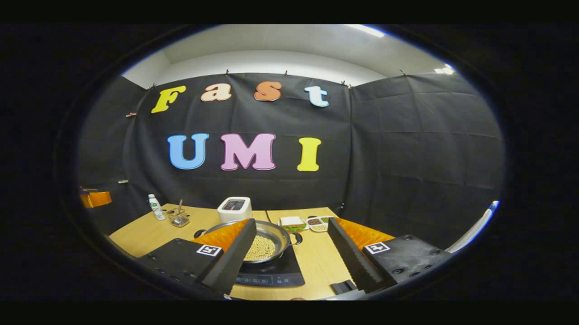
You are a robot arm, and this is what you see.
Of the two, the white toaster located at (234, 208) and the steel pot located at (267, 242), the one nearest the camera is the steel pot.
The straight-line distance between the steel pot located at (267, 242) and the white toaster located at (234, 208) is 0.24 m.
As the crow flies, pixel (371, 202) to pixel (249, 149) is 1.01 m.
